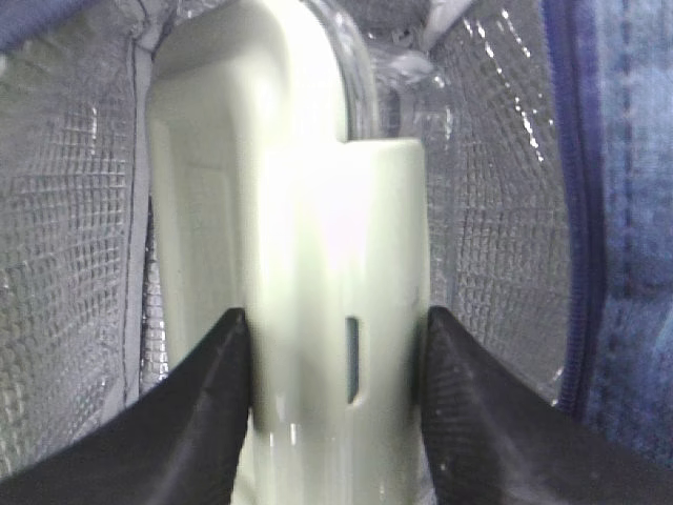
Q1. Can you tell how far the point at column 229, row 439 is from the camera (centimeters)? Number only.
A1. 9.2

Q2. Give the pixel coordinates of any pale green lunch box.
A2. column 306, row 189

